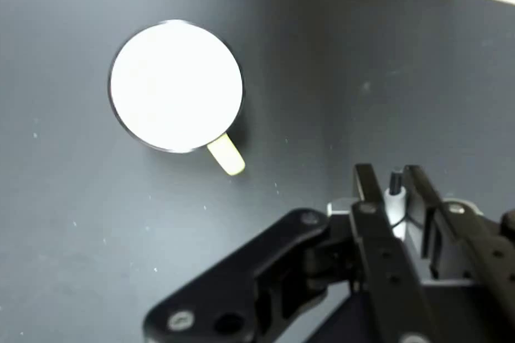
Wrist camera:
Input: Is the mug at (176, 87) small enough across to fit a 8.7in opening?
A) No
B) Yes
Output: B)
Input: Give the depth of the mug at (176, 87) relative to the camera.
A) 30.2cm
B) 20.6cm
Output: A)
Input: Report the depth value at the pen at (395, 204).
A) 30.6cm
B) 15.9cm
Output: B)
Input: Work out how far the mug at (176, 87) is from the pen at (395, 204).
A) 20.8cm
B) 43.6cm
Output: A)
